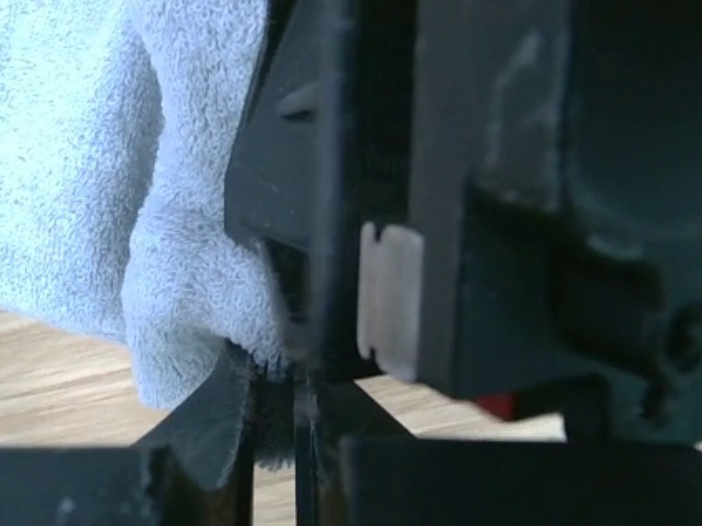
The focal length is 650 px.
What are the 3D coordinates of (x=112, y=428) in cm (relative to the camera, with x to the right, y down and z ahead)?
(-6.5, 4.5, 17.1)

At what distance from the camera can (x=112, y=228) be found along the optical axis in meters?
0.149

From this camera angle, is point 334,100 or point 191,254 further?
point 191,254

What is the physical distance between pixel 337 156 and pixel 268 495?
14.1cm

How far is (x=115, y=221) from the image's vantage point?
0.490 feet

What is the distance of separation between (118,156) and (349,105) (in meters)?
0.112

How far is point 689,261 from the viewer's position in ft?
0.135

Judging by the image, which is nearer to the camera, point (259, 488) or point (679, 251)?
point (679, 251)

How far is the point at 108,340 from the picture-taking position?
169 millimetres

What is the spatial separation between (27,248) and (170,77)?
0.060 metres

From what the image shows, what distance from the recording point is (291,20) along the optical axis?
0.091 m

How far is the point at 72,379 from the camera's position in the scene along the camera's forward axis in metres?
0.170

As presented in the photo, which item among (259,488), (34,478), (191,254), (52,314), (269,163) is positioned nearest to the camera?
(34,478)

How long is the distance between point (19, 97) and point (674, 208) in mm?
152

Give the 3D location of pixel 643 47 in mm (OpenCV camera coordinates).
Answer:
(14, -10, 32)

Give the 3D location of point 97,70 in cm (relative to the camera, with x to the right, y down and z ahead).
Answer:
(-5.9, -4.5, 14.7)

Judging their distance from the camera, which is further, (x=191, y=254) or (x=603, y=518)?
(x=191, y=254)

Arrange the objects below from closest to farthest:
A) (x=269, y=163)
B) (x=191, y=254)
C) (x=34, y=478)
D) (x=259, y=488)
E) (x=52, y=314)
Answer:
(x=34, y=478)
(x=269, y=163)
(x=191, y=254)
(x=52, y=314)
(x=259, y=488)

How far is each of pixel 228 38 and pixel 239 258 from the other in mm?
38

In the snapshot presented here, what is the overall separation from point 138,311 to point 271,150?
0.161 feet

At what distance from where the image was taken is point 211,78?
114 millimetres

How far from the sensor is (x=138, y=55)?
0.145m

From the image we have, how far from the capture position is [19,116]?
5.84 inches
